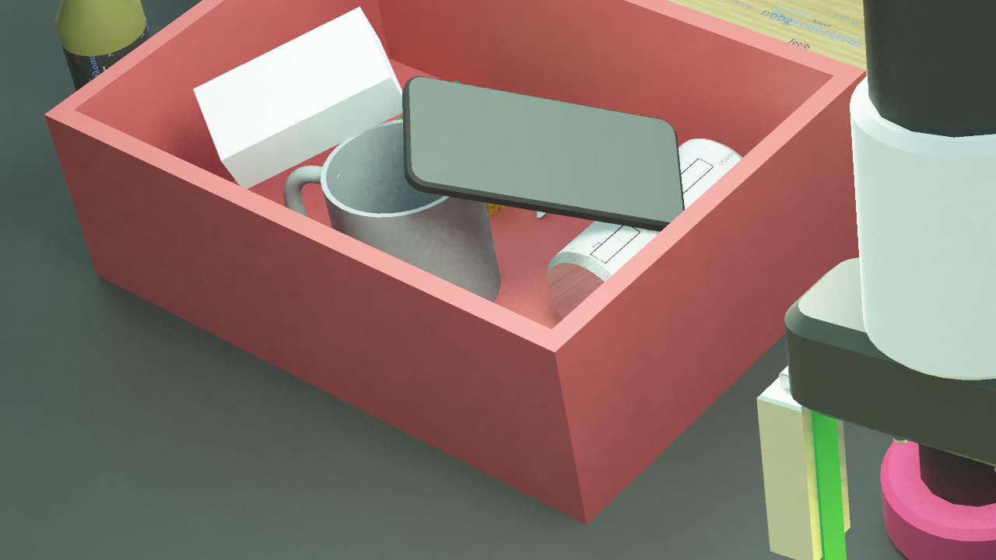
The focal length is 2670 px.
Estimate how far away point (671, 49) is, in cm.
150.6
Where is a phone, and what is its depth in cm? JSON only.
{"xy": [540, 154], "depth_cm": 142.9}
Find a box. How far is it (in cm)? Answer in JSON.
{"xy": [300, 99], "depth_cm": 147.1}
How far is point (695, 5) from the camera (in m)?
2.886
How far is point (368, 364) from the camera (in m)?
1.425
